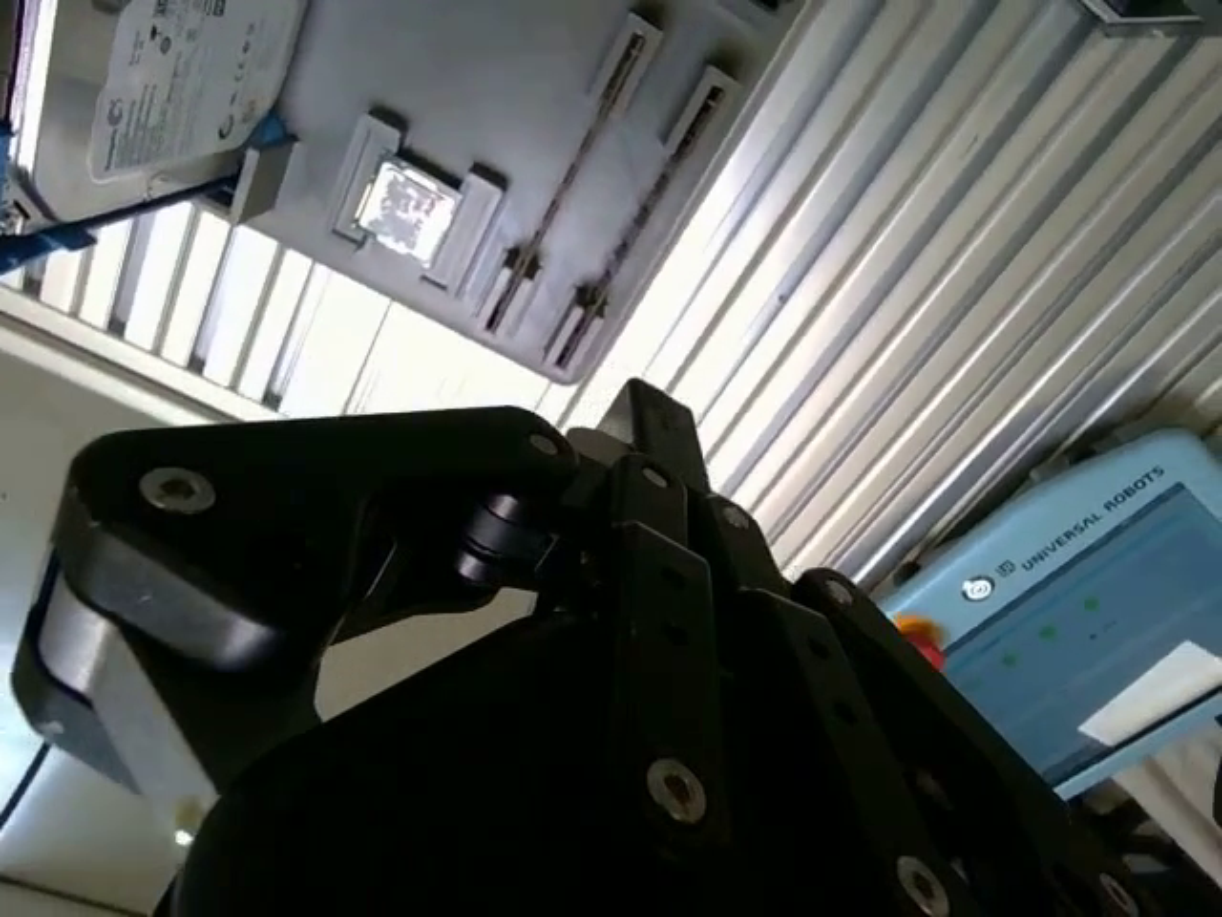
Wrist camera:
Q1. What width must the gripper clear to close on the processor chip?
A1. 3.7 cm

